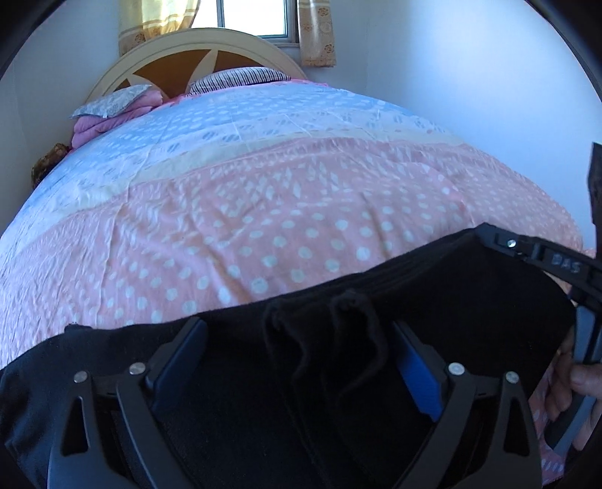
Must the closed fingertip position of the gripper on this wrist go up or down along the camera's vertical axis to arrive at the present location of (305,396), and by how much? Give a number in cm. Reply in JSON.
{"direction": "down", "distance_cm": 2.4}

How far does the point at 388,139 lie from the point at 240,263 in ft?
1.127

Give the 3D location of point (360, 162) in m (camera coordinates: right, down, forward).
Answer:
(0.081, -0.115, 0.259)

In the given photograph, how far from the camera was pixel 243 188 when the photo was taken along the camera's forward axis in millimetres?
226

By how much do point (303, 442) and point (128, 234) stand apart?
0.751ft

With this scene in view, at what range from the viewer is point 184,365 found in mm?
77

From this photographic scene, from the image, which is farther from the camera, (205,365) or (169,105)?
(169,105)

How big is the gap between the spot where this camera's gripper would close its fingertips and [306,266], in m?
0.036

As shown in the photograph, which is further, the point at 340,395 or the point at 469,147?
the point at 469,147

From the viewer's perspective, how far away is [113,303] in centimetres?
13.3

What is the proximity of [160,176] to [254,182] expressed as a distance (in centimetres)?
15.6

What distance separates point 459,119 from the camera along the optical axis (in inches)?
39.61

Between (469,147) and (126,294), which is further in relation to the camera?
(469,147)

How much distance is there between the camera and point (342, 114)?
47.2cm

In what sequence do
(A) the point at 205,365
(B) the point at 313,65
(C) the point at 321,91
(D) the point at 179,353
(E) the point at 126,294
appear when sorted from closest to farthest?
(D) the point at 179,353, (A) the point at 205,365, (E) the point at 126,294, (C) the point at 321,91, (B) the point at 313,65

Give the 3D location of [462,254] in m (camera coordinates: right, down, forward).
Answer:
(0.108, -0.001, 0.120)

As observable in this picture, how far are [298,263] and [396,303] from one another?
0.072 meters

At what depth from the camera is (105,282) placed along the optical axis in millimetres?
148

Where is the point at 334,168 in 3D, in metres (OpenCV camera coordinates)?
(0.046, -0.099, 0.247)

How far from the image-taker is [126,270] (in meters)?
0.155

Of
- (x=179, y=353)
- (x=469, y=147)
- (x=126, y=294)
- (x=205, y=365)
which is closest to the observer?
(x=179, y=353)

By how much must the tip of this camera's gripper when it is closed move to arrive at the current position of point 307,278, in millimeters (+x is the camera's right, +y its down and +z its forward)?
(8, -20, 15)

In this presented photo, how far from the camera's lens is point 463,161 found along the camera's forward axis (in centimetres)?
30.3

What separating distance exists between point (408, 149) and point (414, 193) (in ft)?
0.445

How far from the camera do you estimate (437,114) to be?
3.776 ft

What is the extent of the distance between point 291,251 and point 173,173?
22.4 cm

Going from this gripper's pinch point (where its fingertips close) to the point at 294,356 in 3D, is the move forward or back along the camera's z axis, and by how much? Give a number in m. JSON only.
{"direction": "back", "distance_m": 0.038}
